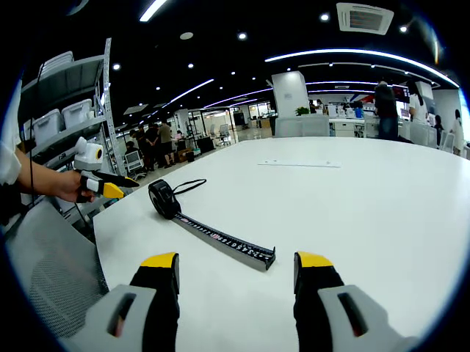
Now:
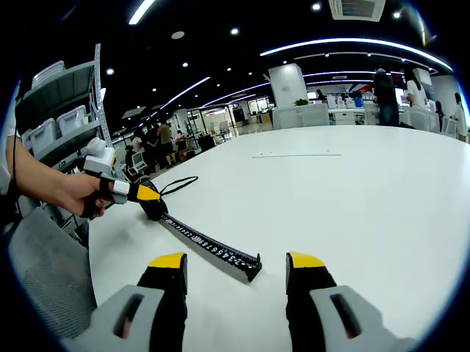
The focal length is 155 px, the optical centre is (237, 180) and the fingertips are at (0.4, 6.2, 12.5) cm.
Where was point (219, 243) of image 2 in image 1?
[238, 240]
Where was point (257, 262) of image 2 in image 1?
[272, 254]
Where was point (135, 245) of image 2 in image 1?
[148, 241]
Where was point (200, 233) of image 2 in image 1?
[218, 231]
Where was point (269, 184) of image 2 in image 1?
[275, 190]
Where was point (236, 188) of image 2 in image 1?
[245, 192]
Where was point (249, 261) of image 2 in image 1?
[266, 254]
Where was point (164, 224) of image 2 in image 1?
[178, 223]
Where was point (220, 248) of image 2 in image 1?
[239, 243]
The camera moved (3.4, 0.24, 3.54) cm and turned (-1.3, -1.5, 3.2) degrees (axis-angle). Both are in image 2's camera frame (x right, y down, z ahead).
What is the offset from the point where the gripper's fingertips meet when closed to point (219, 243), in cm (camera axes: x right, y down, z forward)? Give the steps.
Match in image 1: (238, 240)
Lens distortion: small
With the camera's turn undone = (238, 240) rotated by (1.3, 1.5, -3.2) degrees = (245, 236)
Disparity in x = 245 - 219 = 26 px
Pixels from centre = 245 - 237 = 8 px
Depth = (focal length × move right - pixels from centre × move ahead) / disparity = (155 × 3.4 - 8 × 3.54) / 26 = (527 - 28.32) / 26 = 498.68 / 26 = 19.2 cm
Right of the camera ≈ -2.3 cm
Down from the camera ≈ 8.3 cm
From the fingertips = (right, down, depth) - fingertips = (-2.3, 8.3, 19.2) - (0.4, 6.2, 12.5) = (-2.7, 2.1, 6.7) cm
Would the fingertips close on that exact spot? no
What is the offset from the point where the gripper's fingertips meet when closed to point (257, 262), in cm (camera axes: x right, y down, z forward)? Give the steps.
Match in image 1: (272, 254)
Lens distortion: too large to triangulate
Depth ≈ 14.1 cm
Right of the camera ≈ 2.0 cm
Down from the camera ≈ 8.2 cm
From the fingertips = (right, down, depth) - fingertips = (2.0, 8.2, 14.1) - (0.4, 6.2, 12.5) = (1.6, 2.0, 1.6) cm
Would the fingertips close on that exact spot? no
